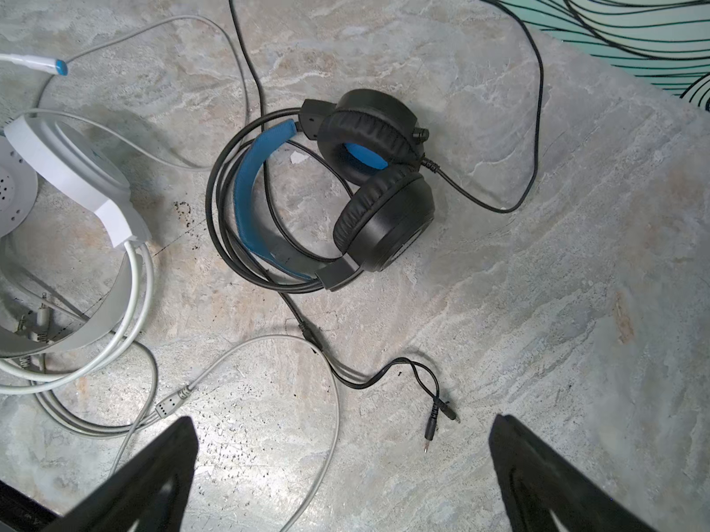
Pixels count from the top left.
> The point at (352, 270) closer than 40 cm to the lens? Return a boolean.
True
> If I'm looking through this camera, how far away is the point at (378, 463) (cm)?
30.0 cm
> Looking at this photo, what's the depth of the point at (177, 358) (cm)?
29.8 cm
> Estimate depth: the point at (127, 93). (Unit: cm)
34.1 cm
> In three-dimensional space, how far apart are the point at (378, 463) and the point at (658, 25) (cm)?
57.6 cm
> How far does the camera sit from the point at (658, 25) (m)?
0.372 m
